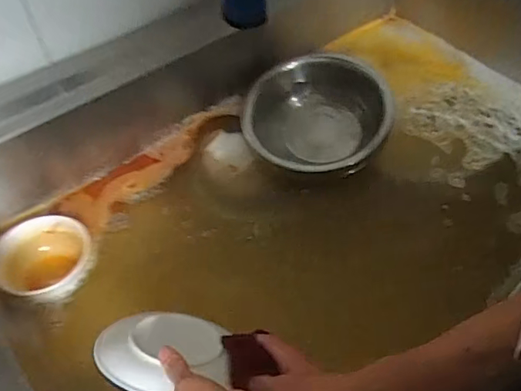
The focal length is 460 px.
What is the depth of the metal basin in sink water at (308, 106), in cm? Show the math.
Edge pixels: (241, 113), (394, 113)
True size ≈ 27.6 cm
Size in pixels = 394 − 241 = 153 px
Depth = focal length × true size / size in pixels = 460 × 27.6 / 153 = 83.0 cm
